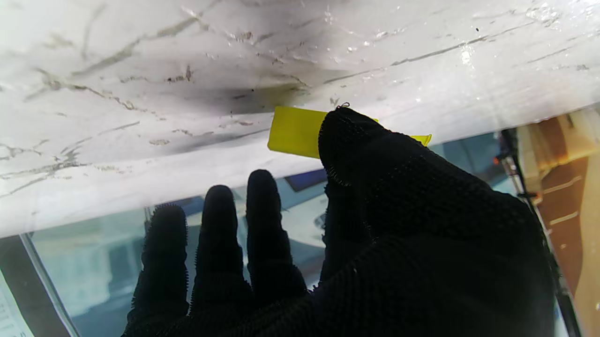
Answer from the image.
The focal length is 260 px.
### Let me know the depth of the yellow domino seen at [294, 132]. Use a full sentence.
Looking through the camera, the yellow domino seen at [294, 132] is about 11.1 centimetres away.

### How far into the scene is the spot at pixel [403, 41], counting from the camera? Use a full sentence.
The distance between the camera and the spot at pixel [403, 41] comes out to 8.9 centimetres.

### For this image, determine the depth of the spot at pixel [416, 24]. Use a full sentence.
Along the camera's viewing axis, the spot at pixel [416, 24] is 8.1 centimetres out.

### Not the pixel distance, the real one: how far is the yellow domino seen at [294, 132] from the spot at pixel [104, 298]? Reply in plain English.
Straight-line distance, the yellow domino seen at [294, 132] to the spot at pixel [104, 298]: 47.9 centimetres.

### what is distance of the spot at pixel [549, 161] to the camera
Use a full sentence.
The spot at pixel [549, 161] has a depth from the camera of 106.6 centimetres.

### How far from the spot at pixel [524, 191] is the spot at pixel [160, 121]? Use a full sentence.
In the real scene, the spot at pixel [160, 121] and the spot at pixel [524, 191] are separated by 125.7 centimetres, point to point.

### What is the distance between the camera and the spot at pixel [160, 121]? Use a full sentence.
Along the camera's viewing axis, the spot at pixel [160, 121] is 10.3 centimetres out.

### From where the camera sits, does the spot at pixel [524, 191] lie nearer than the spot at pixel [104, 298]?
No

